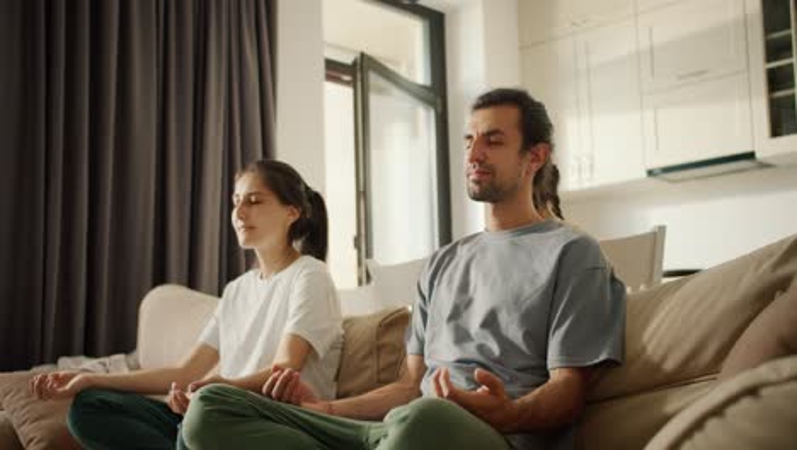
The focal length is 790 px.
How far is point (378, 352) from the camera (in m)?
1.925
